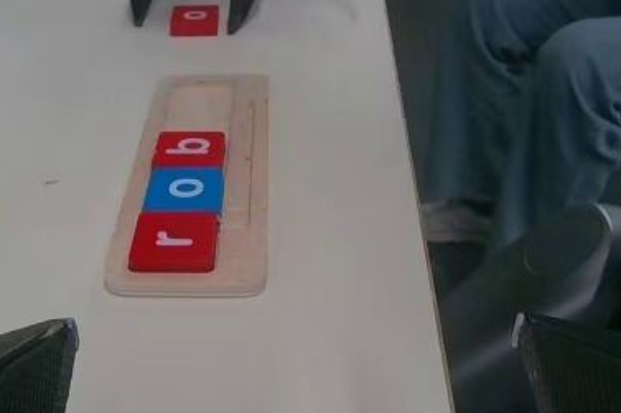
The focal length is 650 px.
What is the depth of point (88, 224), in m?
0.250
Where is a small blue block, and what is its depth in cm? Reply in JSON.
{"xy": [175, 190], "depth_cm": 25.7}
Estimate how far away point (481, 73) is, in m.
0.982
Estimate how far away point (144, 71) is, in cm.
34.2
